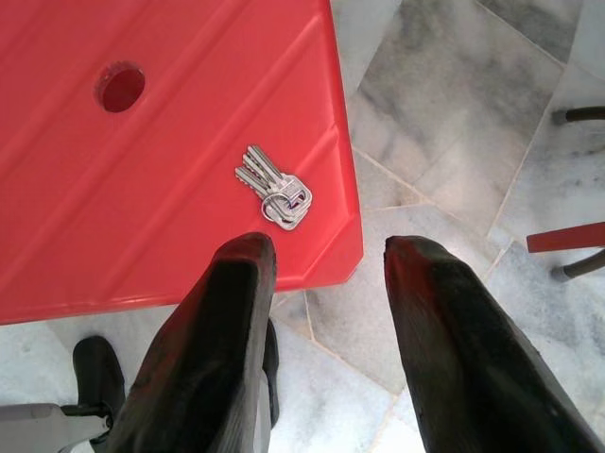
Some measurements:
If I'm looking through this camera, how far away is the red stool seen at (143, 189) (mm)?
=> 206 millimetres from the camera.
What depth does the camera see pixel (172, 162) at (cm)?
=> The camera is 20.6 centimetres from pixel (172, 162).
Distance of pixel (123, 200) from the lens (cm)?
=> It's 20.7 centimetres away.
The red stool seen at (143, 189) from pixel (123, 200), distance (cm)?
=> About 1.3 centimetres, straight-line.
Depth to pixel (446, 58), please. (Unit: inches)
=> Around 26.0 inches.
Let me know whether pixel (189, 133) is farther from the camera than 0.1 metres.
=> yes
